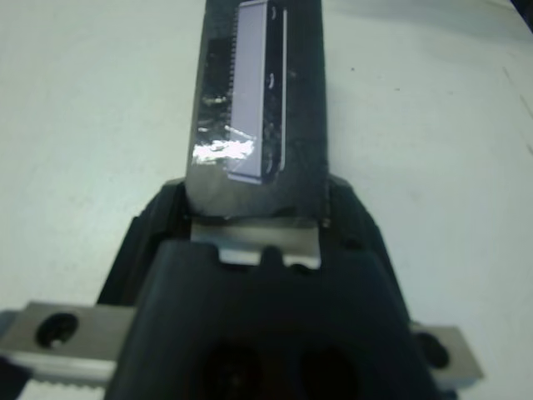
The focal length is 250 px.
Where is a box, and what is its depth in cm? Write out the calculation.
Pixel: (258, 166)
Endpoints: (193, 110), (325, 110)
Size in pixels = 325 - 193 = 132 px
Actual size ≈ 5.3 cm
Depth = focal length · actual size / size in pixels = 250 · 5.3 / 132 = 10.0 cm
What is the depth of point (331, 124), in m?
0.132
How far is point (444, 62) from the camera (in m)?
0.156
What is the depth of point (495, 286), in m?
0.099
